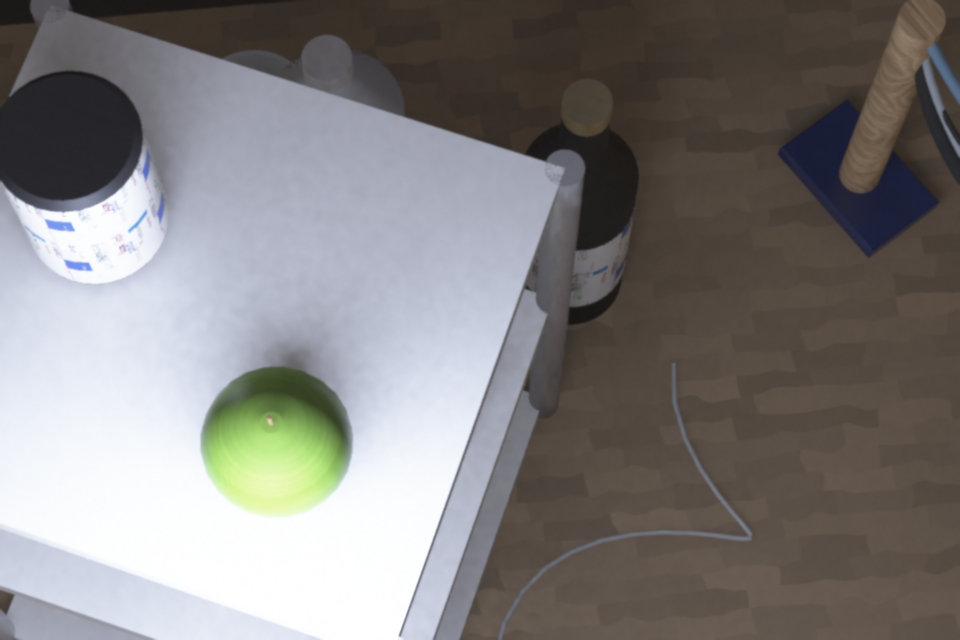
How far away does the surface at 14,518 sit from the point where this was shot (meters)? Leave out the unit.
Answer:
1.2
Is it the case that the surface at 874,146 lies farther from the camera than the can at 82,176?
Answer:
Yes.
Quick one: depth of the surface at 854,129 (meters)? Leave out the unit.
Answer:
1.7
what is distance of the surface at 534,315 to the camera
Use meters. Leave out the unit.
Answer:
1.4
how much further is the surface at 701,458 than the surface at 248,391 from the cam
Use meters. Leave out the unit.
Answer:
0.5
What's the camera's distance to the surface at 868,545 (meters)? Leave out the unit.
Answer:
1.6
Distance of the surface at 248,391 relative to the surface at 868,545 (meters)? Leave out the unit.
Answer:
0.6
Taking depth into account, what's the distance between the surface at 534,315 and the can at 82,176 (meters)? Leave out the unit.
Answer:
0.4
